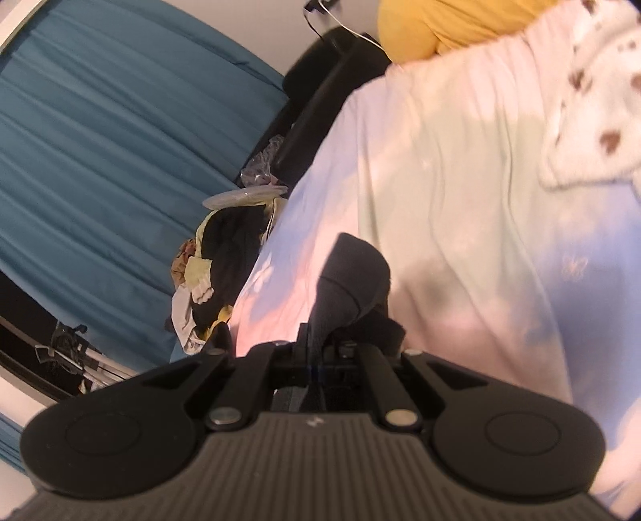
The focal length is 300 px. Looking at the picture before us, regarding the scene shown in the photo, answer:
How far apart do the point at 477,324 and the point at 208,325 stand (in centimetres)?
104.8

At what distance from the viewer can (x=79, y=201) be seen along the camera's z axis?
1122 millimetres

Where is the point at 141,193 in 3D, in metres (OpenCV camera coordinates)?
(-0.865, -0.331, 1.283)

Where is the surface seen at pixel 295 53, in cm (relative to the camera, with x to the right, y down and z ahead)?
(-10.3, -109.1, 130.9)

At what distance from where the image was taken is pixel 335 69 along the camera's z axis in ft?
2.991

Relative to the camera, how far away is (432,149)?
29.4 cm

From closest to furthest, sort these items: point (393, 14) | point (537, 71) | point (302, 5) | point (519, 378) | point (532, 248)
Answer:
1. point (519, 378)
2. point (532, 248)
3. point (537, 71)
4. point (393, 14)
5. point (302, 5)

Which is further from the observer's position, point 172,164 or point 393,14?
point 172,164

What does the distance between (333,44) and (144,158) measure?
40.98 inches

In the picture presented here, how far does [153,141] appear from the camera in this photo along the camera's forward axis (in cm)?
126.3

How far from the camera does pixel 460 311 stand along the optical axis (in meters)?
0.193

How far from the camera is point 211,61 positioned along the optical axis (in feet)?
4.386

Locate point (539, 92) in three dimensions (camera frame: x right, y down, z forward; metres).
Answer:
(0.218, -0.163, 0.193)

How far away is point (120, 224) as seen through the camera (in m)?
1.248

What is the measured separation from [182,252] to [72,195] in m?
0.683

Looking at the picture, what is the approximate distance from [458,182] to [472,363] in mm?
164

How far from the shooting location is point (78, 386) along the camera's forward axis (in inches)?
50.88

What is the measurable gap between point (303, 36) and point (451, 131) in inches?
51.19

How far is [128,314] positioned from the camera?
129.4cm

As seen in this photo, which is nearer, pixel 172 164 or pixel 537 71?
pixel 537 71

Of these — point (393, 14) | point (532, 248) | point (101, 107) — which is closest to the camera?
point (532, 248)

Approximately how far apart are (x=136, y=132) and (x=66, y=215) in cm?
55.2
